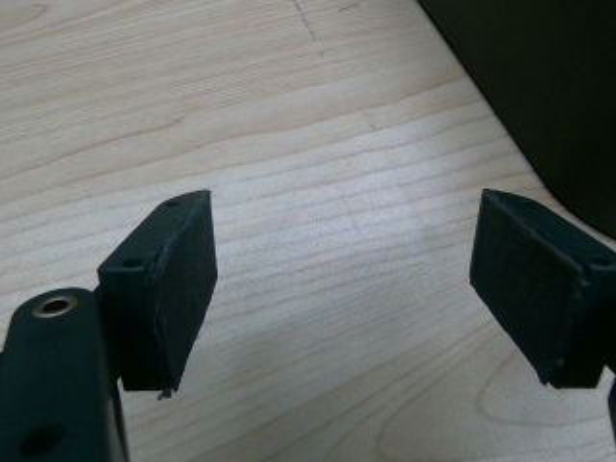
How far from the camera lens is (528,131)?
0.474ft

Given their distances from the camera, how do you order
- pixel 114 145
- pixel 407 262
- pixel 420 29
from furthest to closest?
pixel 420 29, pixel 114 145, pixel 407 262

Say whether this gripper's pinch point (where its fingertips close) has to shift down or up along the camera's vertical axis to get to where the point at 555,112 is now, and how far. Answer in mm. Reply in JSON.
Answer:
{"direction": "up", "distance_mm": 33}

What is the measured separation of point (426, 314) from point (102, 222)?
10.9 cm

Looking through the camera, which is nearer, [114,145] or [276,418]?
[276,418]

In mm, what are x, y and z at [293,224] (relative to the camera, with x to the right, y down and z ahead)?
(-5, -2, 139)

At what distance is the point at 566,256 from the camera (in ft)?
0.234

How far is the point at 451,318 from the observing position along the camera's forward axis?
123 mm

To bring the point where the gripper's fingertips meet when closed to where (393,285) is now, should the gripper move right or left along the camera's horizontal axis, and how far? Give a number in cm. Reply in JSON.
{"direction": "right", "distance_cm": 2.0}

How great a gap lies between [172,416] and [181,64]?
0.455 ft

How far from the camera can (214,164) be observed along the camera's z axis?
15.2 cm

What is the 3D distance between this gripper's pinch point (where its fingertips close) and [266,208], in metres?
0.040

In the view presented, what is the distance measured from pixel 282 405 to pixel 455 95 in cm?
13.2

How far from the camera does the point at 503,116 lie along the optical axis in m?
0.156

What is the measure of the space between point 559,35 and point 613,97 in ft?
0.085

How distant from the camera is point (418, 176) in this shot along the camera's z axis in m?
0.147

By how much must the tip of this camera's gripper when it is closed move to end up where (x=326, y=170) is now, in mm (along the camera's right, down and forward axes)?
(0, -17, 42)

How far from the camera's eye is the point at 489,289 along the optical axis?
9.5 centimetres

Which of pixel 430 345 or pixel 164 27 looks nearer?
pixel 430 345

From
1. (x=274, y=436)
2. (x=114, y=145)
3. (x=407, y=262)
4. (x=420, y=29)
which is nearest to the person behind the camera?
(x=274, y=436)

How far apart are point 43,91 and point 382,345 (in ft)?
0.545

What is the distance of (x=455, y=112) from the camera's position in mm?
161

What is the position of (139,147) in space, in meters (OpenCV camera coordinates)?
(-0.063, -0.031, 0.156)

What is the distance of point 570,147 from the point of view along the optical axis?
127 millimetres

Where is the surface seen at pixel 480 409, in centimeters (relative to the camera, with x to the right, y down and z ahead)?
(4.6, 4.8, 11.0)

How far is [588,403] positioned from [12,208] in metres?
0.188

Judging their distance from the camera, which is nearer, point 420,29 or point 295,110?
point 295,110
